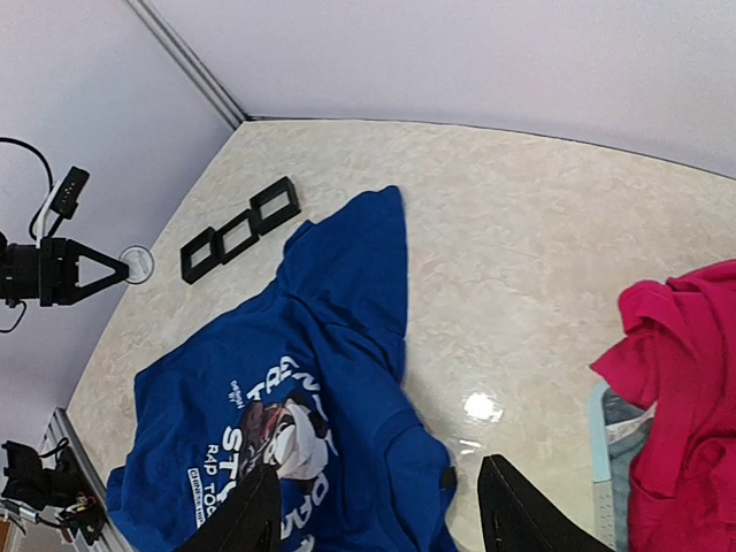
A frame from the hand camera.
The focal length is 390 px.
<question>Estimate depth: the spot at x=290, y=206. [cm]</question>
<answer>52.3cm</answer>
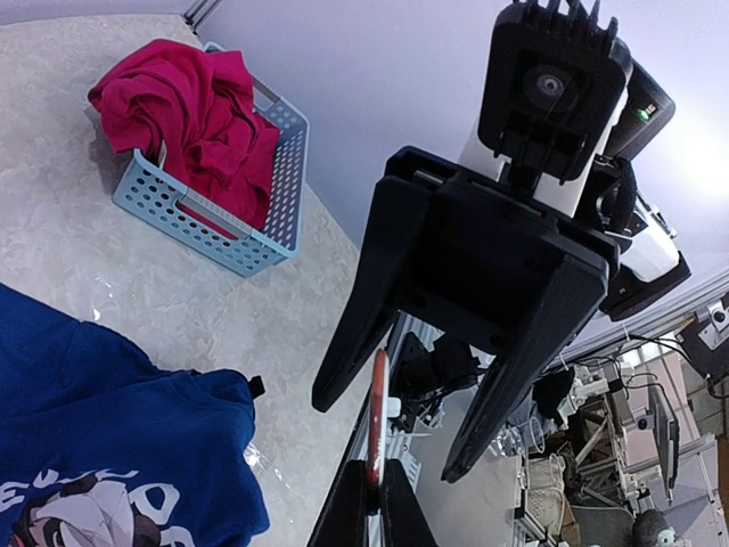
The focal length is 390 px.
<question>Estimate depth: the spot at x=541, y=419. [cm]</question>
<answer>90.4cm</answer>
